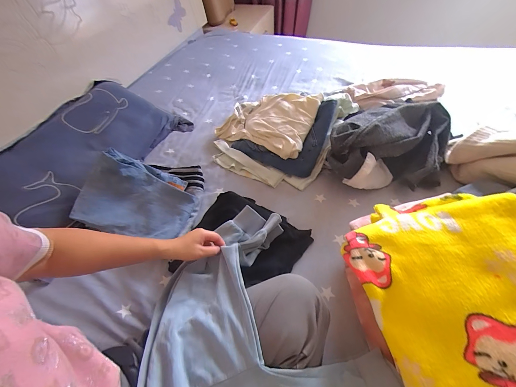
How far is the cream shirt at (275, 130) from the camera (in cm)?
80.1
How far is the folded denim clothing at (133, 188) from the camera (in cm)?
66.5
